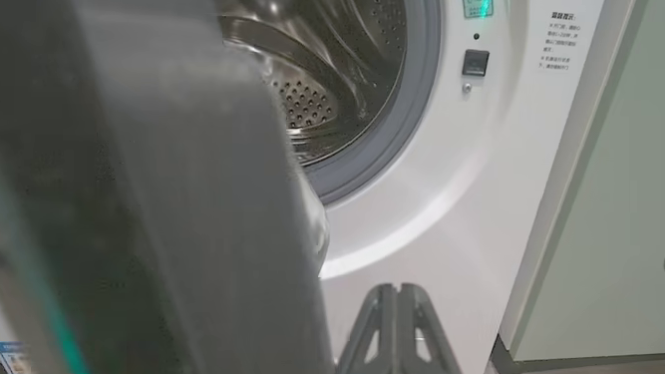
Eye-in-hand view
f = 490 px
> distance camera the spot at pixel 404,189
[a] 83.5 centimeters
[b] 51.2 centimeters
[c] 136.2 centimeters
[b] 51.2 centimeters
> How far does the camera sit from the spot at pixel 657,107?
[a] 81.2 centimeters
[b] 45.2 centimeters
[b] 45.2 centimeters
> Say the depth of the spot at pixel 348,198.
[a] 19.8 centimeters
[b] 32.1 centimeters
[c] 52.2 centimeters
[c] 52.2 centimeters
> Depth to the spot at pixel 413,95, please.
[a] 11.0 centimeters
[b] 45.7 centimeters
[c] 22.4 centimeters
[b] 45.7 centimeters
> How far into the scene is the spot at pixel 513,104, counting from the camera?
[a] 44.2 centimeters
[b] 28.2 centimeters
[a] 44.2 centimeters
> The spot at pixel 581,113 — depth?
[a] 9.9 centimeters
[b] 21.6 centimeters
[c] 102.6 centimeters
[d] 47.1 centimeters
[d] 47.1 centimeters
